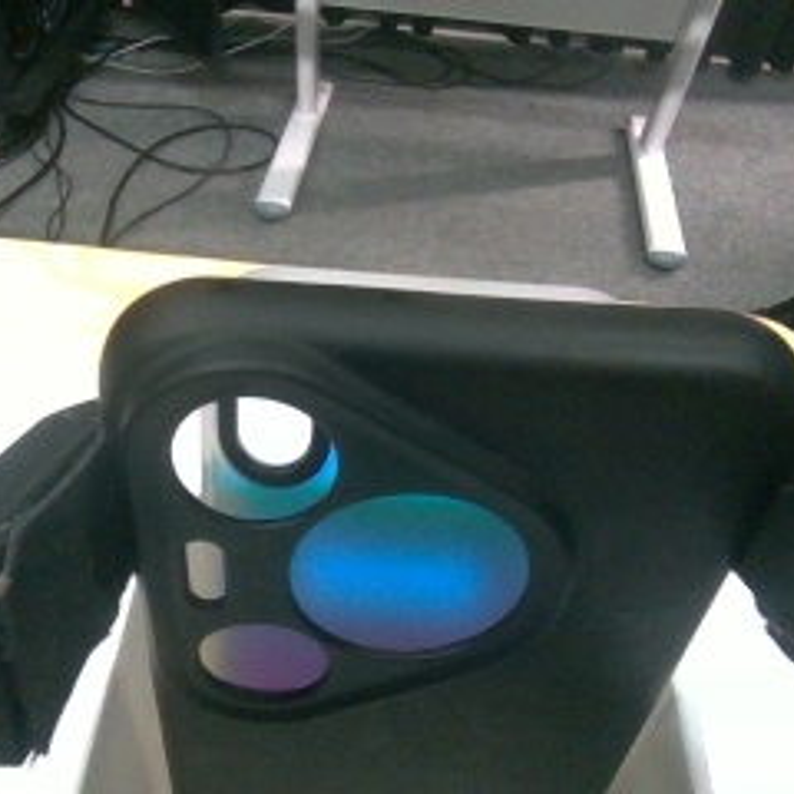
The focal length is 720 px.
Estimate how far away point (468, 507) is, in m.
0.08
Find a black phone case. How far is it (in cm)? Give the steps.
Position in the image: (451, 564)
Endpoints: (137, 537), (749, 537)
Span in pixels = 749 - 137 = 612 px
True span ≈ 7.2 cm
Distance from the camera = focal length · true span / span in pixels = 720 · 7.2 / 612 = 8.5 cm
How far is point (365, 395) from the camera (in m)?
0.07
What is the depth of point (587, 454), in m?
0.08
